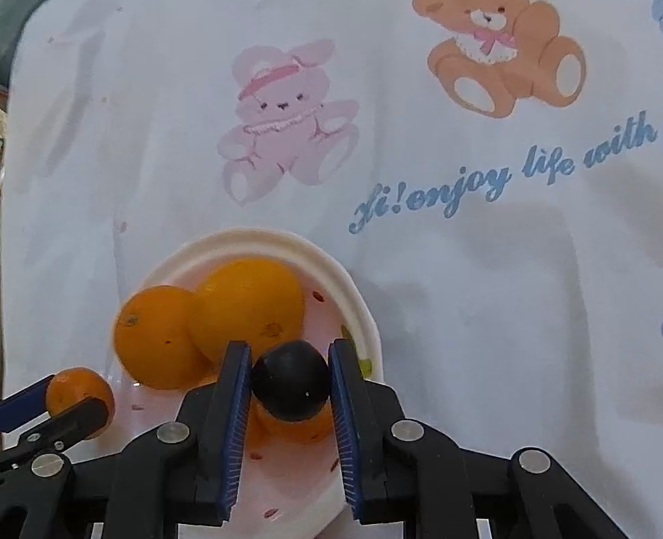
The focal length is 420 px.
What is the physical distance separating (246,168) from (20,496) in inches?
10.40

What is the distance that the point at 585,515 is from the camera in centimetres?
5.3

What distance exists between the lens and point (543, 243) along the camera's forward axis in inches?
7.24

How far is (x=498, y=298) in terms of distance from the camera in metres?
0.19

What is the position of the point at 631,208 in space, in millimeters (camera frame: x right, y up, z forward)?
(147, 27, 166)

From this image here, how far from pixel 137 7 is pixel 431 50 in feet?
1.37

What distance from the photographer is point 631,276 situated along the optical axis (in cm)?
15.9

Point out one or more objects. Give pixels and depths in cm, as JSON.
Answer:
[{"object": "dark round fruit", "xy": [291, 383], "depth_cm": 11.4}]

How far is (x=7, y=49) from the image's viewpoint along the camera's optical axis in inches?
14.26

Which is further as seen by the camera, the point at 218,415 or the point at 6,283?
the point at 6,283

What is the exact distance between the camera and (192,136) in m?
0.32

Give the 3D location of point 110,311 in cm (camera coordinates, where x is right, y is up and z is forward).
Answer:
(-16.7, -3.4, 28.9)

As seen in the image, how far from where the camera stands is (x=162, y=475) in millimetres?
64

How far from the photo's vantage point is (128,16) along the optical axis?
16.99 inches

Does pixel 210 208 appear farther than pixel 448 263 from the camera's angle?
Yes

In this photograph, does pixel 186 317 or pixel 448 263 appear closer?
pixel 448 263

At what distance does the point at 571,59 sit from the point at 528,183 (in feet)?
0.30

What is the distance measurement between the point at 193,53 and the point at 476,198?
12.09 inches
